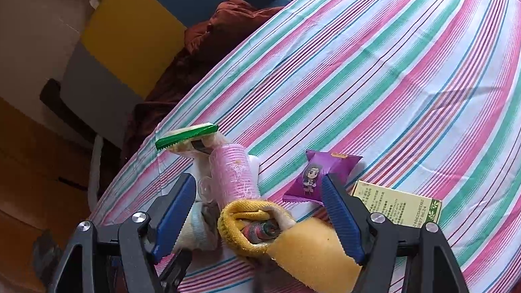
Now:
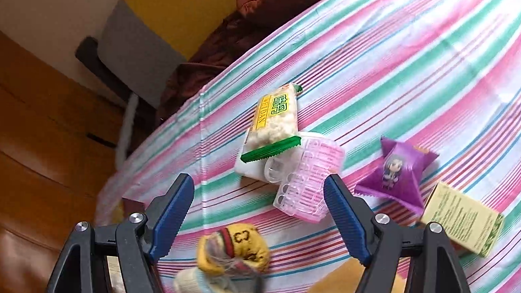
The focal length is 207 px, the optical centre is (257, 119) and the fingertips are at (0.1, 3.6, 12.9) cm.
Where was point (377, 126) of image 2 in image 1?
[302, 141]
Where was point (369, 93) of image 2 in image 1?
[294, 113]
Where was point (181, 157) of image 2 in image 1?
[145, 192]
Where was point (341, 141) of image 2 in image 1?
[272, 160]
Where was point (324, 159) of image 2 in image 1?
[251, 176]
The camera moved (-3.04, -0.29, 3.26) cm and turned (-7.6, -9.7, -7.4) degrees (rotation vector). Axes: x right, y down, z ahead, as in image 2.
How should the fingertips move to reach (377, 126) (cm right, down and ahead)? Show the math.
In image 1: (302, 141)
Lens distortion: too large to triangulate
Depth by eye ≈ 16.8 cm
Right of the camera ≈ 11.0 cm
Down from the camera ≈ 0.7 cm
From the fingertips = (right, down, depth) - fingertips = (11.0, 0.7, 16.8) - (0.1, 3.6, 12.9) = (10.9, -2.9, 3.9) cm
Is that point where the fingertips would close? no
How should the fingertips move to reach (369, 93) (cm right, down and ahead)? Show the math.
In image 1: (294, 113)
Lens distortion: too large to triangulate
Depth by eye ≈ 18.5 cm
Right of the camera ≈ 11.2 cm
Down from the camera ≈ -2.6 cm
From the fingertips = (right, down, depth) - fingertips = (11.2, -2.6, 18.5) - (0.1, 3.6, 12.9) = (11.1, -6.2, 5.6) cm
Is that point where the fingertips would close? no
